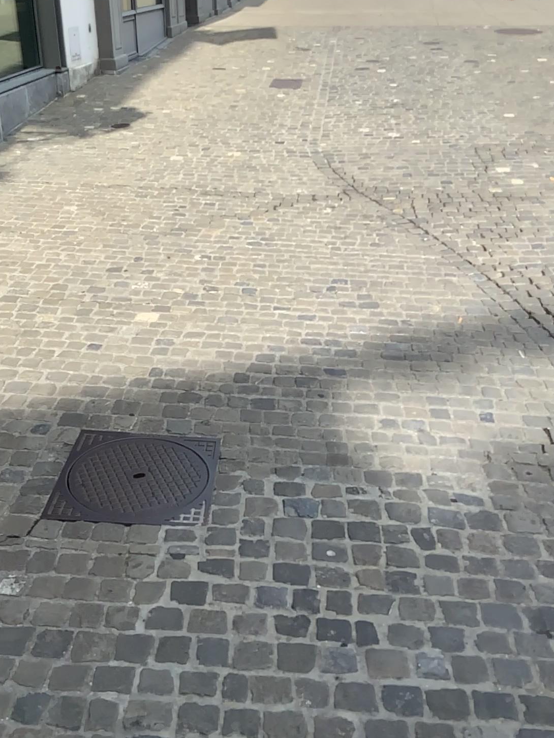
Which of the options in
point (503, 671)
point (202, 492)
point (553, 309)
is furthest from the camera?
point (553, 309)

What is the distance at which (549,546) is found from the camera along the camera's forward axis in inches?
95.9

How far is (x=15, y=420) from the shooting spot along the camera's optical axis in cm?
293

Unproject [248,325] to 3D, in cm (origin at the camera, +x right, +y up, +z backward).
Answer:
(-14, 21, -380)

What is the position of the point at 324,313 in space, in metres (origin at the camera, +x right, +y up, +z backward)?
(0.23, 0.27, -3.95)

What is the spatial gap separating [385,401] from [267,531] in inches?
37.6

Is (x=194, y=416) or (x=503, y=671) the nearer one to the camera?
(x=503, y=671)

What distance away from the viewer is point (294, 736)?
70.3 inches

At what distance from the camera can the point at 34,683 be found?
188 cm

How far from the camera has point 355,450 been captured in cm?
287

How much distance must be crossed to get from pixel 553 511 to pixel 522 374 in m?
0.98

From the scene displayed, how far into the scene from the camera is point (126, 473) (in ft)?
8.77

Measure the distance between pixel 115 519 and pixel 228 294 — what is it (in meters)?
1.87

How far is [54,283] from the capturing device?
414 centimetres

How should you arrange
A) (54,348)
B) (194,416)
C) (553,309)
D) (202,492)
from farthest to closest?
1. (553,309)
2. (54,348)
3. (194,416)
4. (202,492)

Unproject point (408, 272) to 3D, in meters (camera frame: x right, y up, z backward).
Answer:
(0.73, 0.54, -4.51)

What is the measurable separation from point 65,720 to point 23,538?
691 mm

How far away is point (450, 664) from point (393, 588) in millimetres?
292

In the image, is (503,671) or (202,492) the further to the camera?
(202,492)

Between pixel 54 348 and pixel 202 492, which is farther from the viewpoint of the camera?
pixel 54 348

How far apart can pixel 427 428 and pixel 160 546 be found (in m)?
1.16

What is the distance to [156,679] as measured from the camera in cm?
191

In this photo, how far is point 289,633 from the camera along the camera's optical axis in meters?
2.06
